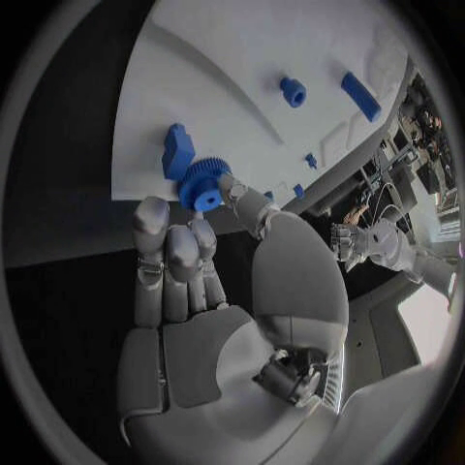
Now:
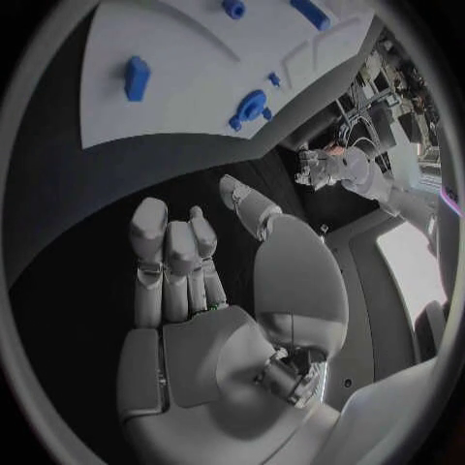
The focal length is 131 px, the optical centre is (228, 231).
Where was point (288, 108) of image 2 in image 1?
[317, 182]
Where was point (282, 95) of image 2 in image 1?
[315, 172]
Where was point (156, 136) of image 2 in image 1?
hidden
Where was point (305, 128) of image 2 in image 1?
[329, 195]
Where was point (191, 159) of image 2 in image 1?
[220, 225]
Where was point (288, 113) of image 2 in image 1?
[316, 187]
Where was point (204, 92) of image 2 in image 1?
[244, 171]
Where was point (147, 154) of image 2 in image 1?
[179, 217]
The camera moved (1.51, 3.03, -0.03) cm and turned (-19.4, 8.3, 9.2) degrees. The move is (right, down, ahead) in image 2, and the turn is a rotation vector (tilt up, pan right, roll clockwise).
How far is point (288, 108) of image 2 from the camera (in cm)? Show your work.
In image 1: (317, 182)
Lens distortion: too large to triangulate
Depth ≈ 30.5 cm
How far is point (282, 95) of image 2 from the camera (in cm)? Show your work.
In image 1: (315, 172)
Lens distortion: too large to triangulate
Depth ≈ 21.5 cm
